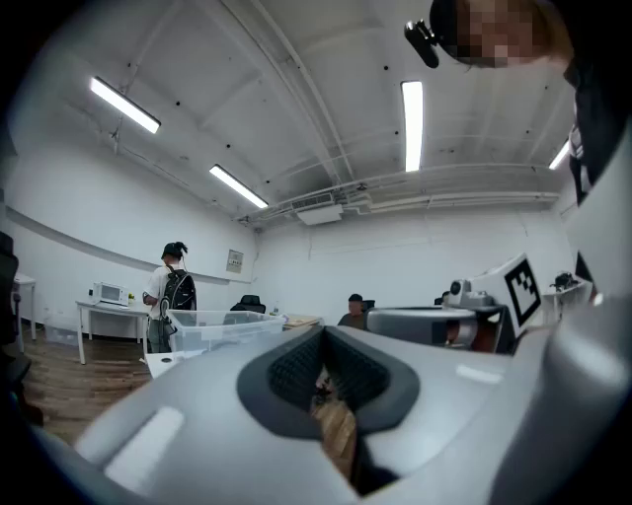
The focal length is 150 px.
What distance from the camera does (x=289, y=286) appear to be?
11.495 feet

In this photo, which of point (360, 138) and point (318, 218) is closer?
point (360, 138)

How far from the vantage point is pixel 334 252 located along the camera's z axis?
131.02 inches

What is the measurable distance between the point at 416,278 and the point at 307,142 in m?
3.056

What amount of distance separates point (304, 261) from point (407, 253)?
2.271m

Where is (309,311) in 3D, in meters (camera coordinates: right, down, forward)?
(-0.216, 1.322, 3.142)

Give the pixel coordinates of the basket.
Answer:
(212, 326)

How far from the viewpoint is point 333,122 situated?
6.018ft

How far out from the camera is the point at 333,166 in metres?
2.349

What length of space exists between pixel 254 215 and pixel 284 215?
0.861m

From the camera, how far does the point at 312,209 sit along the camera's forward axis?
9.827 ft

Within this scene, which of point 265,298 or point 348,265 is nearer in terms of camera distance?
point 348,265

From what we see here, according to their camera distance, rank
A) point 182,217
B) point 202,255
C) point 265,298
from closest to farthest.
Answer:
point 182,217 < point 202,255 < point 265,298

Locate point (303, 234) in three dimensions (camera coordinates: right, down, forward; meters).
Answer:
(-0.405, -0.450, 3.794)

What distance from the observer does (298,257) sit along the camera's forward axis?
3638 millimetres

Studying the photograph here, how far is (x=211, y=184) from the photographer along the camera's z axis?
2659mm

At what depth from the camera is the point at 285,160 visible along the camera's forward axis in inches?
96.43

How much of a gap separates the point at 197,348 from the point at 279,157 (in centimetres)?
287.4
